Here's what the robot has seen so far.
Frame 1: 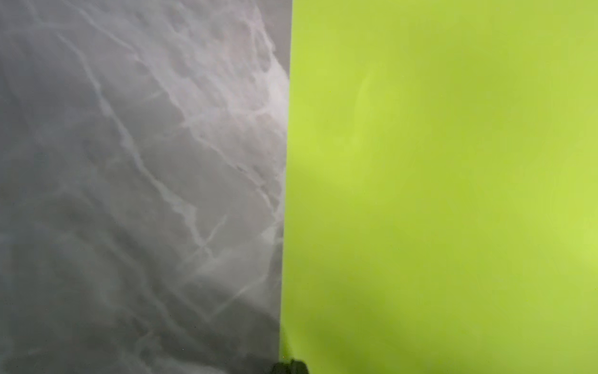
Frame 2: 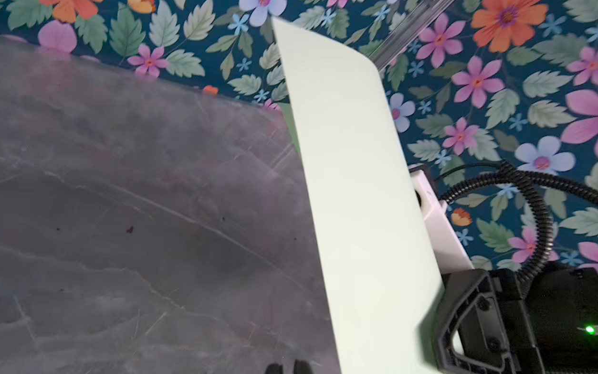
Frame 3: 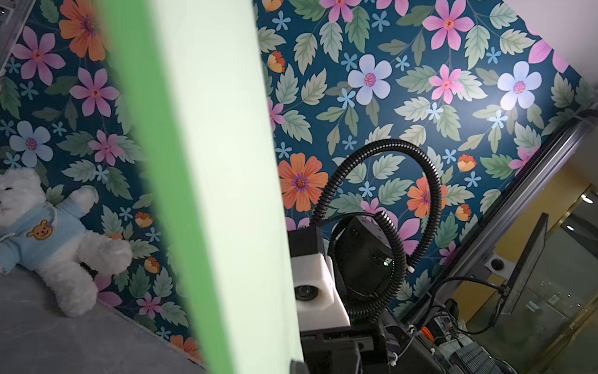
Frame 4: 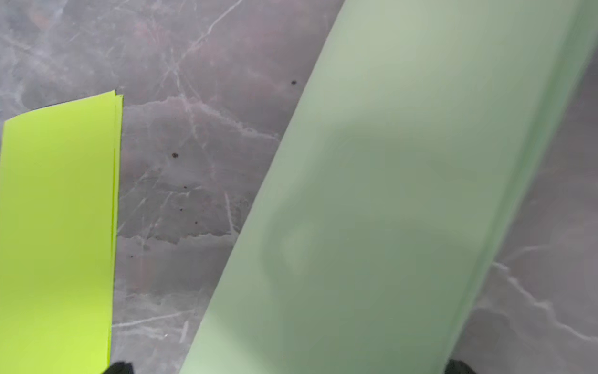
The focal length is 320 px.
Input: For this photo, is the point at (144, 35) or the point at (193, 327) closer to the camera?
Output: the point at (193, 327)
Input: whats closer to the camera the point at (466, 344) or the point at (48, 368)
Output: the point at (466, 344)
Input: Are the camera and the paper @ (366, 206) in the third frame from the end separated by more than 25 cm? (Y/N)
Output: N
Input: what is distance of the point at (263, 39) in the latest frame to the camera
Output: about 18.5 cm
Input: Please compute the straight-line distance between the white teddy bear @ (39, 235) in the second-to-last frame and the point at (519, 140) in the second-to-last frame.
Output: about 99.0 cm
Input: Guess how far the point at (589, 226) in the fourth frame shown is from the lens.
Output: about 12.7 cm
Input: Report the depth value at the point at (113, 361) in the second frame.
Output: about 28.8 cm
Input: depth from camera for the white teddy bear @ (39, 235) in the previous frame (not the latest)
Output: about 61.1 cm
